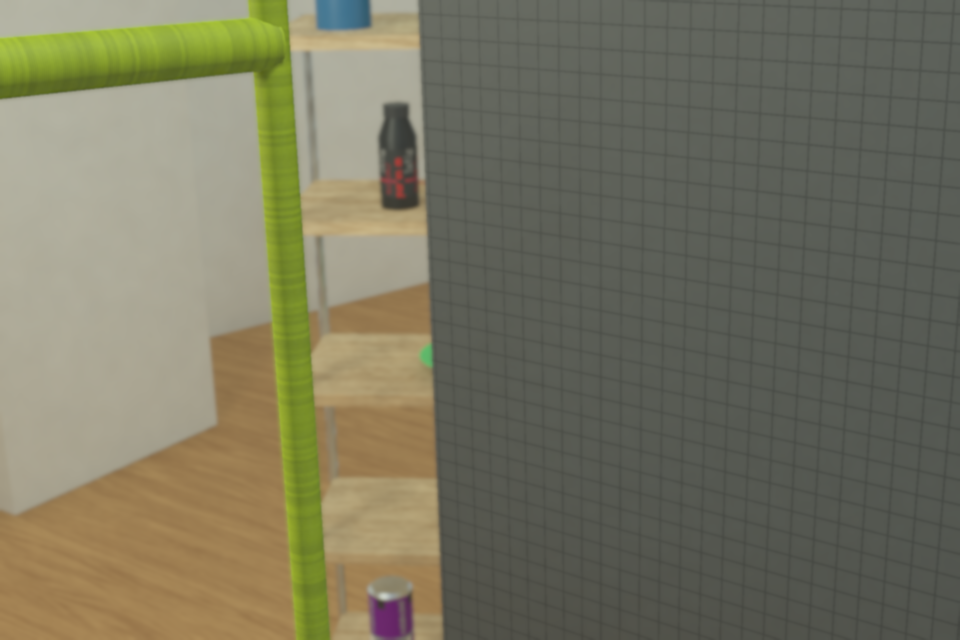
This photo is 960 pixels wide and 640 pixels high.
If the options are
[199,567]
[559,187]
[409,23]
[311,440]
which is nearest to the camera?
[311,440]

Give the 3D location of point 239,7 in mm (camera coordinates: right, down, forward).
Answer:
(-590, -767, 3516)

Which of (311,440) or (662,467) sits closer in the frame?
(311,440)

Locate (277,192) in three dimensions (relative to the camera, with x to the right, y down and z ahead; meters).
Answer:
(-0.051, -0.032, 0.360)

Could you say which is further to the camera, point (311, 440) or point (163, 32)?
point (311, 440)

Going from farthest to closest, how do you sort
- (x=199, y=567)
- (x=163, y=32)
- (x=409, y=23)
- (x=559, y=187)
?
(x=199, y=567), (x=409, y=23), (x=559, y=187), (x=163, y=32)

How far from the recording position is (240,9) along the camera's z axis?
11.547 ft

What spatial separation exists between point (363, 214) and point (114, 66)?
124.5 centimetres

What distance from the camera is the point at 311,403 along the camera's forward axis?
38.0 cm

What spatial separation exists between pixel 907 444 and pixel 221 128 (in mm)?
3148

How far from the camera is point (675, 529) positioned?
2.111ft

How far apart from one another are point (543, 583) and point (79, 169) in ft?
7.165

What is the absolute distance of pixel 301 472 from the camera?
0.384m

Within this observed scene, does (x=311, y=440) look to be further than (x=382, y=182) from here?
No

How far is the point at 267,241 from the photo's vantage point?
366 mm

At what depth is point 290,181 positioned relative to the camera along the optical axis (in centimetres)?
36.0

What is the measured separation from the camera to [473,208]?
0.662 metres

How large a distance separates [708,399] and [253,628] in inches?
70.96

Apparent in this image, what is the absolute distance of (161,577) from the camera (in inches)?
97.05

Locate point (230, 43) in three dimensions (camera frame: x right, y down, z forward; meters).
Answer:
(-0.059, -0.065, 0.338)

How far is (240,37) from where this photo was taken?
34.0 cm

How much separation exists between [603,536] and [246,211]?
3.087 m

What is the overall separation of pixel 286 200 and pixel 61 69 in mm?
69
